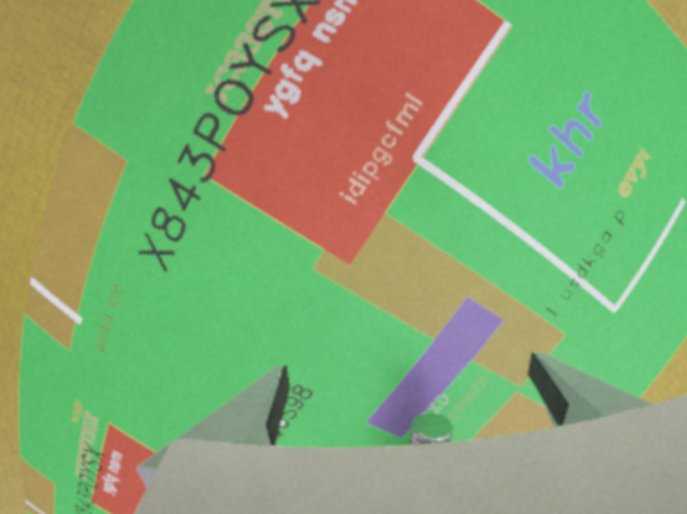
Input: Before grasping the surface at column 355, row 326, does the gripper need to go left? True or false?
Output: True.
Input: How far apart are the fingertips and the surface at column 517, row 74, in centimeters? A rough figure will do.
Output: 10 cm.
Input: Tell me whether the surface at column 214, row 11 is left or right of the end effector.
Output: Left.
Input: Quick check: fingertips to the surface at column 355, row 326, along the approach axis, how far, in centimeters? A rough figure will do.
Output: 4 cm.
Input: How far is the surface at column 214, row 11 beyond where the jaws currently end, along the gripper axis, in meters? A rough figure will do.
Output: 0.04 m.
